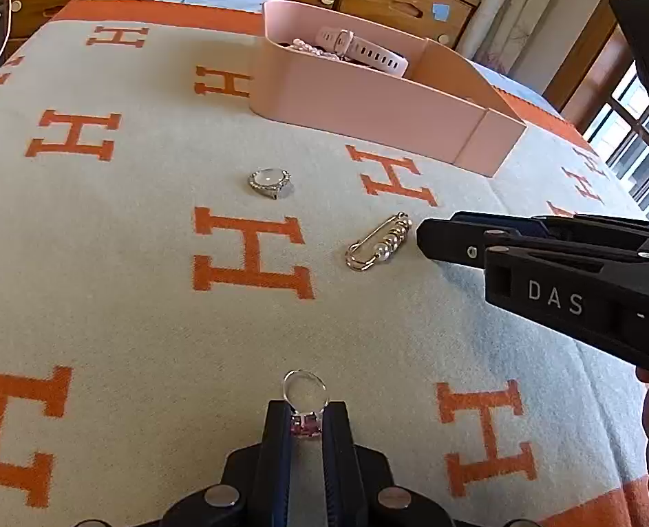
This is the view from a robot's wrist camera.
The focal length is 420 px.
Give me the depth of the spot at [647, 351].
8.2 cm
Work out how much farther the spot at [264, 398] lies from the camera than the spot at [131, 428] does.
2.1 cm
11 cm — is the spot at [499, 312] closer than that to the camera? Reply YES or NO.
NO
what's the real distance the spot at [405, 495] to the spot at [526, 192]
28.1 cm
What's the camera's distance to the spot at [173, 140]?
19.9 cm
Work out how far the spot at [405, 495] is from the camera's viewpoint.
7.2 cm
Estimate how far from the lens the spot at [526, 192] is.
29.5 cm
